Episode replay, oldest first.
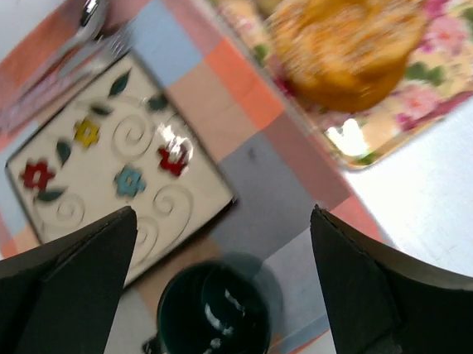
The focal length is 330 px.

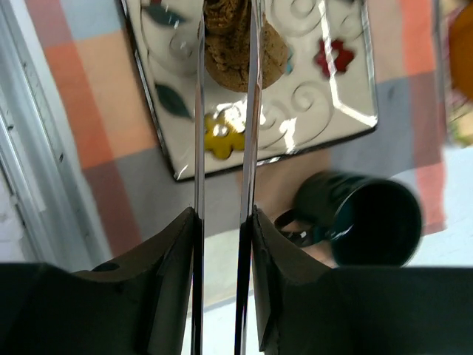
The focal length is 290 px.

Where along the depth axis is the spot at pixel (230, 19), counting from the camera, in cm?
17.8

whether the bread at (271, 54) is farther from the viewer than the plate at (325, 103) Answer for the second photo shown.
no

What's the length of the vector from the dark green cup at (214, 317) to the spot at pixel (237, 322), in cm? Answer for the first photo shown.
2.2

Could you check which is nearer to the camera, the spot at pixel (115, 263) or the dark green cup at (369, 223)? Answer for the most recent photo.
spot at pixel (115, 263)

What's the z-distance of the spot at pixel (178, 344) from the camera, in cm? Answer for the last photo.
8.6

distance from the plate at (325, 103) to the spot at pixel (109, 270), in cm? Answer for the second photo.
26.4

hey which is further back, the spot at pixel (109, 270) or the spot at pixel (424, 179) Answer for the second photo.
spot at pixel (424, 179)

